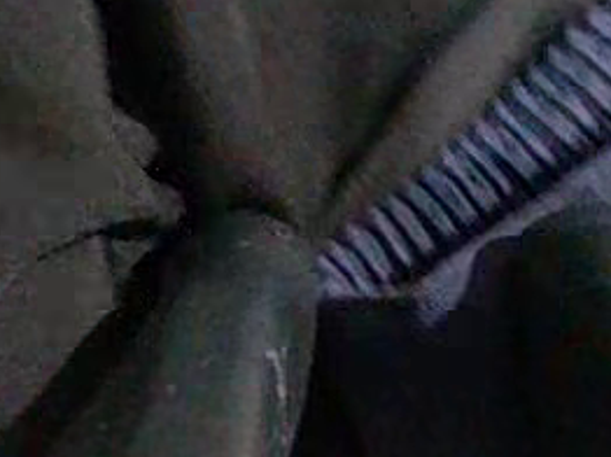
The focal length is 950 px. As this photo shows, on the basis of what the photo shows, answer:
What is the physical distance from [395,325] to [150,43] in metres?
0.038

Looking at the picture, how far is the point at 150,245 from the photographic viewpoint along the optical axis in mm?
92

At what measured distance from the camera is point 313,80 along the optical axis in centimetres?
9.9

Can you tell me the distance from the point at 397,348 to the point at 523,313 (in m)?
0.015

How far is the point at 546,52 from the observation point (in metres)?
0.106

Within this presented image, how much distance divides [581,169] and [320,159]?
2.9cm

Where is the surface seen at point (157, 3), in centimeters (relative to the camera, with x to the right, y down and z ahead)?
(-1.4, -2.1, 9.0)

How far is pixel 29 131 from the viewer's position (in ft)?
0.292

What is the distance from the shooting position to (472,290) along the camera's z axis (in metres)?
0.097

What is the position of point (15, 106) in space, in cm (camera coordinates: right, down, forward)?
(-2.7, -1.1, 8.8)

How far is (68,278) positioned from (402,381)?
0.116ft

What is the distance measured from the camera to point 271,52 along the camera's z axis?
0.096 meters

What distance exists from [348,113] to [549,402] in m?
0.037

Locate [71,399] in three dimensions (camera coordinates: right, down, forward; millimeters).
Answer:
(-21, 16, 89)

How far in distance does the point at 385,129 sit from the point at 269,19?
0.018 m

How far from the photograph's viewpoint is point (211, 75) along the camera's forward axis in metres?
0.094

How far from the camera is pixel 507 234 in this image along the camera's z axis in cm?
10.4

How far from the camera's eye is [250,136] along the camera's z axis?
0.320ft
